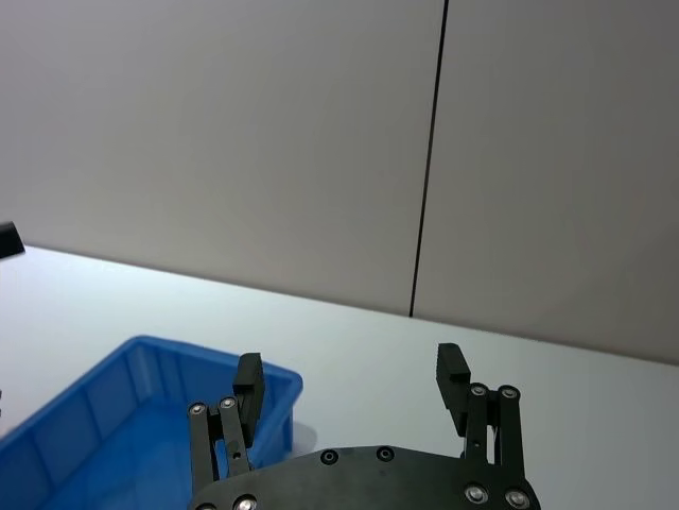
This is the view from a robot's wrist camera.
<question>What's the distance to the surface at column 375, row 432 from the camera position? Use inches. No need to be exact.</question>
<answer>16 in.</answer>
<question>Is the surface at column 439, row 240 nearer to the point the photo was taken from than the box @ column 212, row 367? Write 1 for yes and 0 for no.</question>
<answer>0</answer>
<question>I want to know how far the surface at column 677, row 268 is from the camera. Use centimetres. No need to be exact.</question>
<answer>44 cm or so.</answer>
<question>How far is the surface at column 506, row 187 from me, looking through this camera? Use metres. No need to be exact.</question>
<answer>Close to 0.47 m.</answer>
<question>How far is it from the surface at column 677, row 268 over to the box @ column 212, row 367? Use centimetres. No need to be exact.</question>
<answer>Looks like 49 cm.</answer>
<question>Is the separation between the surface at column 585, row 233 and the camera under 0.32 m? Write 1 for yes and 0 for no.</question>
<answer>0</answer>
